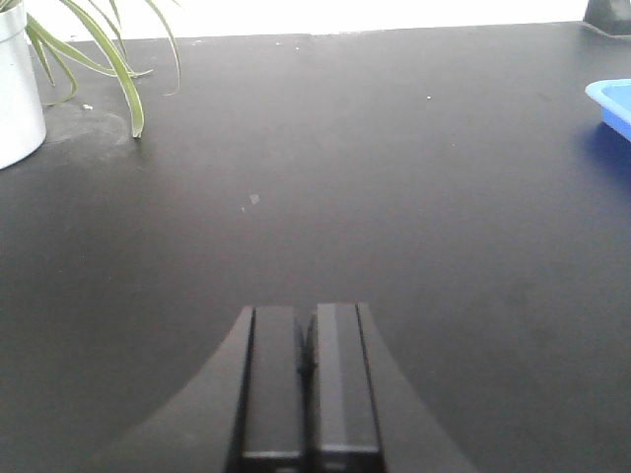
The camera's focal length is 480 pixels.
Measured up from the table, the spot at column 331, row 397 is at 150 mm.
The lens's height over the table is 227 mm.
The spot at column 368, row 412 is 152 mm above the table.
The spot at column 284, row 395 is 149 mm above the table.
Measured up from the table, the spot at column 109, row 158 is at 0 mm.
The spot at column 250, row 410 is 149 mm above the table.
